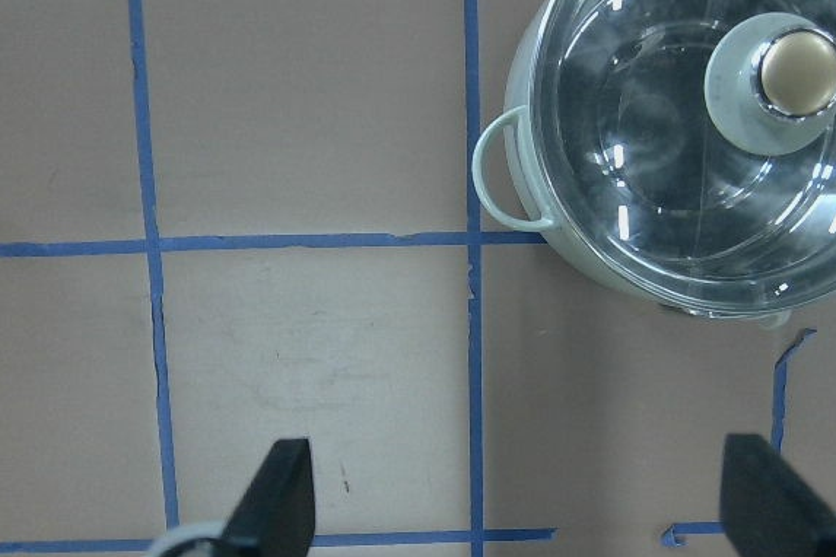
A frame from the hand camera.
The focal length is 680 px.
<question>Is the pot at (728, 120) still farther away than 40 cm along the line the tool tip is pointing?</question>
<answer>No.</answer>
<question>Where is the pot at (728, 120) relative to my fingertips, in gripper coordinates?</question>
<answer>Right: 11.5 cm, up: 8.3 cm, forward: 20.7 cm.</answer>
